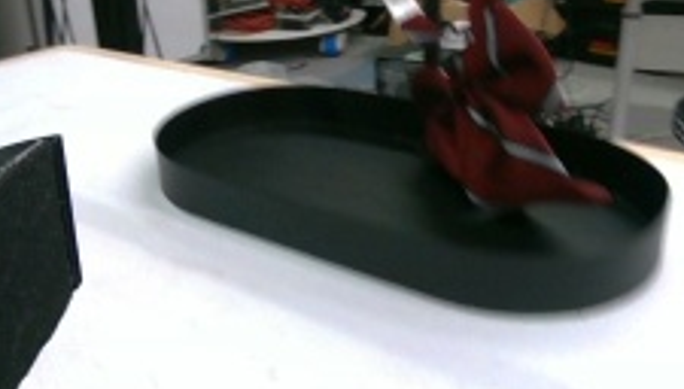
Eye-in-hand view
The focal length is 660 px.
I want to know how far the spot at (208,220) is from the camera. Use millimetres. 357 mm
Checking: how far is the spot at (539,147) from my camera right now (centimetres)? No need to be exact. 31 cm
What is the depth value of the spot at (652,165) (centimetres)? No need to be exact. 34 cm
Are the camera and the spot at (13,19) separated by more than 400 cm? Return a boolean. false
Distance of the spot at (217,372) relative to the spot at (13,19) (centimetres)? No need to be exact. 230 cm
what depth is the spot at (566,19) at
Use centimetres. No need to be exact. 283 cm
